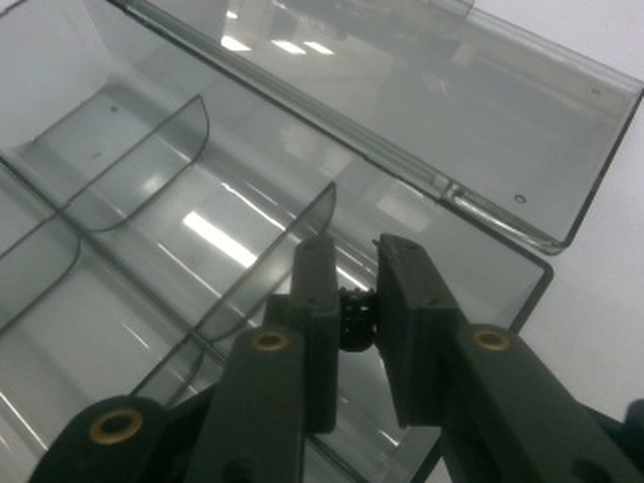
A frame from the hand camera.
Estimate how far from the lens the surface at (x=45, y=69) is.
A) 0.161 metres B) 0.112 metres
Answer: A
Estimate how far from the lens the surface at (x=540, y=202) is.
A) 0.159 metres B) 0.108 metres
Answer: A
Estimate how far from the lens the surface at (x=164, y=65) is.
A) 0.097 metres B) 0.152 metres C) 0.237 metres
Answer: B
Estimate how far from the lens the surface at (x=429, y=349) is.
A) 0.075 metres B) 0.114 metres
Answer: A
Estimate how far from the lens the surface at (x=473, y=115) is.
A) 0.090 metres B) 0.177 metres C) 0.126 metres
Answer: B
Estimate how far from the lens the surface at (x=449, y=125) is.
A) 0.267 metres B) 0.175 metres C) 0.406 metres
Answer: B
